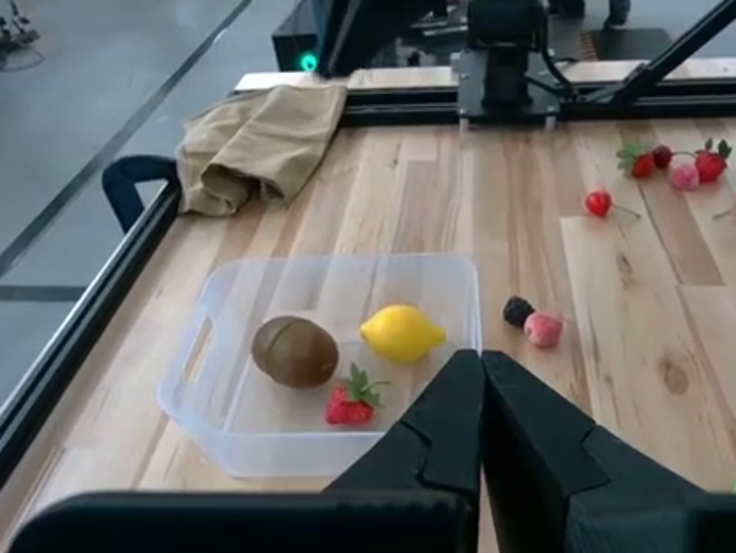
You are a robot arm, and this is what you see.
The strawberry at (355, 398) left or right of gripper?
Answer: left
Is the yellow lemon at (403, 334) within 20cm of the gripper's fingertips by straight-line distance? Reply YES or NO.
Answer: NO
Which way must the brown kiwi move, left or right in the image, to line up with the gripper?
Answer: right
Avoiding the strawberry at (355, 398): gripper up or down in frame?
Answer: up
